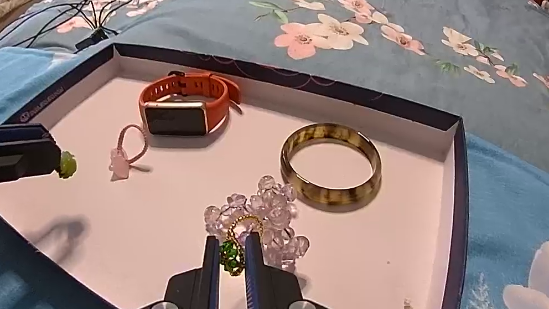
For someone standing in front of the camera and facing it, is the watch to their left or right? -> right
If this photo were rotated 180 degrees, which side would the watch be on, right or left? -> right
